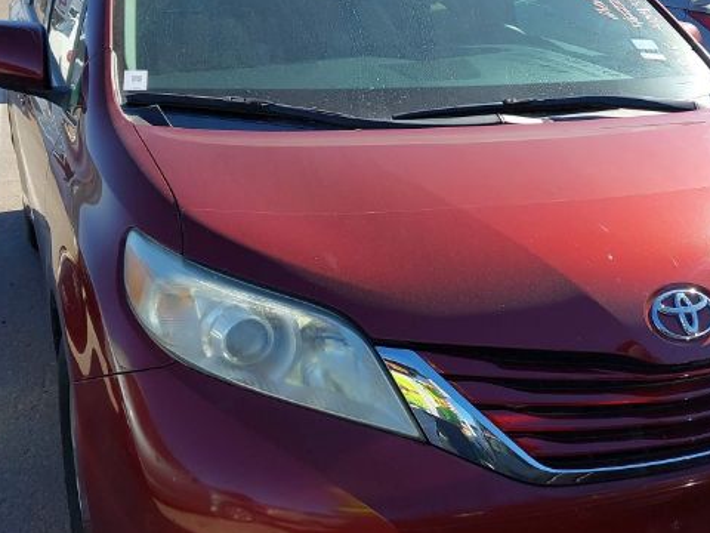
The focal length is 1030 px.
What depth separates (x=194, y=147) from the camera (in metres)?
2.28

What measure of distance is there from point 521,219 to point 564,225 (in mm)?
87

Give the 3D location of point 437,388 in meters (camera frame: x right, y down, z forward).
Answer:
(0.14, 0.21, 1.77)

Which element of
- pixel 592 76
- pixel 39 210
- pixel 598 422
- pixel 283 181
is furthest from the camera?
pixel 39 210

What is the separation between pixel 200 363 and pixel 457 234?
54 cm

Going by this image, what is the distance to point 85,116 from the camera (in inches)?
99.6

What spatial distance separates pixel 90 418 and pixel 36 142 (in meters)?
1.68

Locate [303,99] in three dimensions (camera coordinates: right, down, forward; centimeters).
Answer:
(-13, -42, 259)

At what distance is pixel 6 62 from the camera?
9.40 feet

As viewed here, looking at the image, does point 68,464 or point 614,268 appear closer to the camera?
point 614,268

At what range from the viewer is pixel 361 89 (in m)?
2.66

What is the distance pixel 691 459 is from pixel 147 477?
956 mm

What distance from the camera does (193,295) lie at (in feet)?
6.29

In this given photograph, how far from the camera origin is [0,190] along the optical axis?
695 cm

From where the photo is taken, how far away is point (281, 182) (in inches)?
84.9

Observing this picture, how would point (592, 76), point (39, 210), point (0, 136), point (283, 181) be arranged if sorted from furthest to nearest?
point (0, 136)
point (39, 210)
point (592, 76)
point (283, 181)

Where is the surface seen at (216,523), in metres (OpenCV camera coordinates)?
(-0.23, 0.43, 1.76)

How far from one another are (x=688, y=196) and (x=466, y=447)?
32.3 inches

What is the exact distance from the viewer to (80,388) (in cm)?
211

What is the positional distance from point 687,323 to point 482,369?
40cm

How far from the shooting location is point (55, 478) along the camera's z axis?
322 cm

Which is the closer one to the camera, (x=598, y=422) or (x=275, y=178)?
(x=598, y=422)
